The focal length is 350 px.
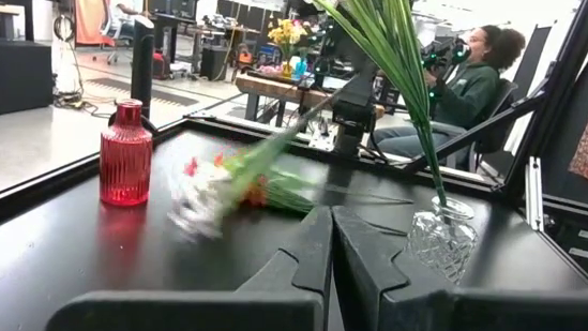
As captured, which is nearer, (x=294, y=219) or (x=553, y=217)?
(x=294, y=219)

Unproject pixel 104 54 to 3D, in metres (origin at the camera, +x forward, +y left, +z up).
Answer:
(5.693, 3.101, 1.824)

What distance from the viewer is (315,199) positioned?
561 mm

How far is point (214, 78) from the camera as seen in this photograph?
5.335m

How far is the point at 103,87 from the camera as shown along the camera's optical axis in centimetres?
429.0

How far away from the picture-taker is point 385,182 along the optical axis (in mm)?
690

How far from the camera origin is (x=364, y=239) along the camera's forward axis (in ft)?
0.263

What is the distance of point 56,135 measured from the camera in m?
2.796

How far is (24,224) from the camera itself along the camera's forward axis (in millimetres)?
369

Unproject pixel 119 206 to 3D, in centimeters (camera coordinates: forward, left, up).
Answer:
(43.6, 21.8, -5.1)

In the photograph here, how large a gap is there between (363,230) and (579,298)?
2.05 inches

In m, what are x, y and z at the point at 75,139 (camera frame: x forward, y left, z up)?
(2.804, 1.755, 0.207)

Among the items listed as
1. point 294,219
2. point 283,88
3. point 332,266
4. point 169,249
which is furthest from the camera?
point 283,88

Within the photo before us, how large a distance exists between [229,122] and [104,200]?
0.436m

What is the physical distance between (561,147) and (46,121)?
174.29 inches

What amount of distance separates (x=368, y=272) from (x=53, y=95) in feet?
13.617

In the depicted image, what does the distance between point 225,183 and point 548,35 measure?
13.282ft

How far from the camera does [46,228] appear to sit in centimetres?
37.0

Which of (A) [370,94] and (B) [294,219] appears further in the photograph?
(A) [370,94]

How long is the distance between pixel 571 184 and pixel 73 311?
343.1 centimetres

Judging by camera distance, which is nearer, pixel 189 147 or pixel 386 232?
pixel 386 232

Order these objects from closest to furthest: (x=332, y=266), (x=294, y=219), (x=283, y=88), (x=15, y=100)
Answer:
(x=332, y=266), (x=294, y=219), (x=283, y=88), (x=15, y=100)

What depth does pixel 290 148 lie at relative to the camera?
2.536 feet
